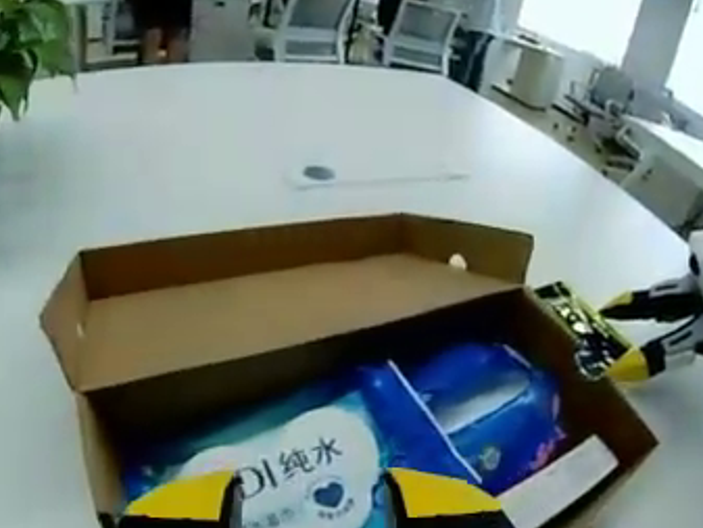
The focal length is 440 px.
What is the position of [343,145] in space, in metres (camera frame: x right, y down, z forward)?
(-0.011, -0.181, 0.658)

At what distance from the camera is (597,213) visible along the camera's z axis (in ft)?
2.251

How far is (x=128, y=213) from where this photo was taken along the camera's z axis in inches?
16.82

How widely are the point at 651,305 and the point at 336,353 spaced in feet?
1.178

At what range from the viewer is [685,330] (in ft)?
1.085

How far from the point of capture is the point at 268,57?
255.5cm

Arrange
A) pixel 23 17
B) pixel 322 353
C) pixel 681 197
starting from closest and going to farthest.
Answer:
pixel 322 353 → pixel 23 17 → pixel 681 197

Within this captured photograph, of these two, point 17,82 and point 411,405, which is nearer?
point 411,405

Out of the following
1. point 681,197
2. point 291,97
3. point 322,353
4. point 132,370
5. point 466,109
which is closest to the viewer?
point 132,370

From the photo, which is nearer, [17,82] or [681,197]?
[17,82]

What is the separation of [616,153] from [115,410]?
480.8 centimetres

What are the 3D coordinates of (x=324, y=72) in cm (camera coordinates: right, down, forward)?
(-6.0, -46.9, 100.9)

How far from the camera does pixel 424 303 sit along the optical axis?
275 mm

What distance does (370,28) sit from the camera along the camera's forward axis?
391.4 cm

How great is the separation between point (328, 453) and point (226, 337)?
0.279ft

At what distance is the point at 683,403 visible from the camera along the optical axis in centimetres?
36.6

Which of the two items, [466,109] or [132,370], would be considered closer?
[132,370]

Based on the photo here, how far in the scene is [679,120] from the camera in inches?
136.66

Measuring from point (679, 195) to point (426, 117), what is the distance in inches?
101.79

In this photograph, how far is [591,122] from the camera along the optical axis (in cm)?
408.9

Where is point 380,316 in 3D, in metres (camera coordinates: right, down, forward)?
(0.017, 0.030, 0.259)

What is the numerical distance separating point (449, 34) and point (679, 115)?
2798mm

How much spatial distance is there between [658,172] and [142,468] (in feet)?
10.739
